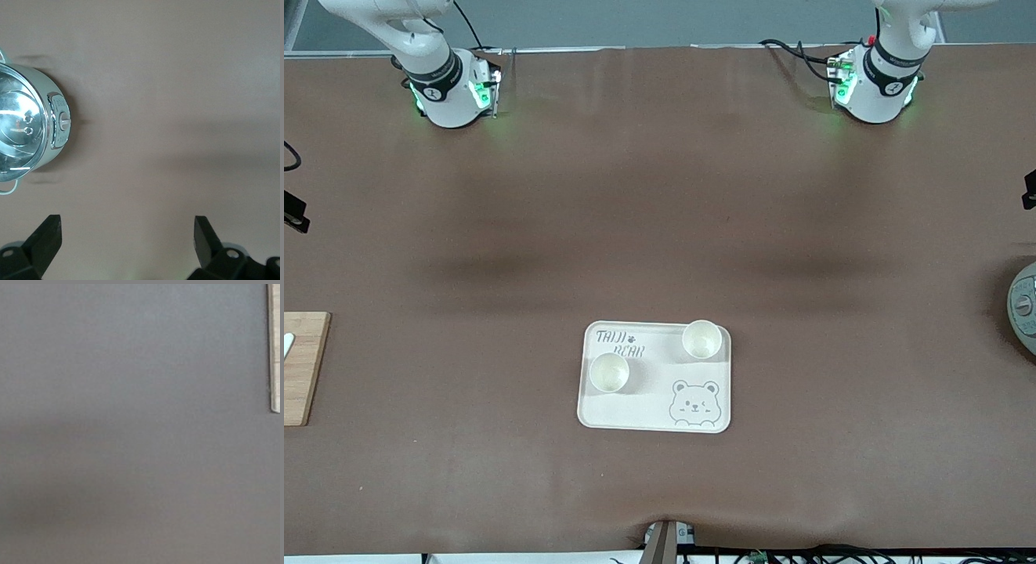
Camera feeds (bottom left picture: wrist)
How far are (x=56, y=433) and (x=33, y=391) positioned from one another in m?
0.053

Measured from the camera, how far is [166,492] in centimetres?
55.3

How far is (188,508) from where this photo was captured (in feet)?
1.828

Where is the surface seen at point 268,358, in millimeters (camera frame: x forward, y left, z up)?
(537, -141, 72)

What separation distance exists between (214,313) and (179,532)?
0.820 feet

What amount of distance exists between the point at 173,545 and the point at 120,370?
0.211m

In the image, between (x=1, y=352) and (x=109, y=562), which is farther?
(x=109, y=562)

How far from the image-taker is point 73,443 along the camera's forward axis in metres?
0.541

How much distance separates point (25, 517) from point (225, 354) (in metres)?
0.290

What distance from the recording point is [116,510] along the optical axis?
55.4cm

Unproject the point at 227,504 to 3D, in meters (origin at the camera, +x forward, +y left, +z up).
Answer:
(0.559, -0.101, -0.093)

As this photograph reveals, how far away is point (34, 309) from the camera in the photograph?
520 millimetres

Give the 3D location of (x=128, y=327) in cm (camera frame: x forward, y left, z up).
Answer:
(52.6, 1.3, 10.5)

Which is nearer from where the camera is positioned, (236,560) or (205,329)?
(205,329)

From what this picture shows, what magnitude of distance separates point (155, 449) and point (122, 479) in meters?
0.050

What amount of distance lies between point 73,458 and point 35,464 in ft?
0.141

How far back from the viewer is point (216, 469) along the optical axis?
0.552 metres

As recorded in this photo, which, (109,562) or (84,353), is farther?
(109,562)

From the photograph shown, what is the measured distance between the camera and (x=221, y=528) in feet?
1.844

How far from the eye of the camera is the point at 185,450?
21.57 inches

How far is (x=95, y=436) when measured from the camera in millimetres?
541
